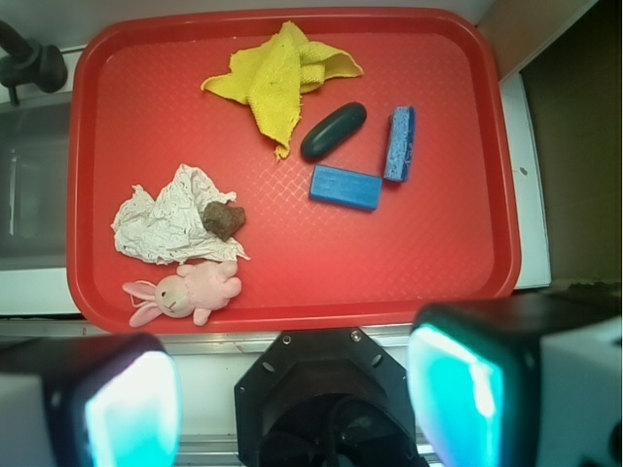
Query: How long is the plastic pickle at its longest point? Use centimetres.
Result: 7.2
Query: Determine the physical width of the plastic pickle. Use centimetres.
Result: 2.7
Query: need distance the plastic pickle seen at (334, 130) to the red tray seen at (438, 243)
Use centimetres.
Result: 14.1
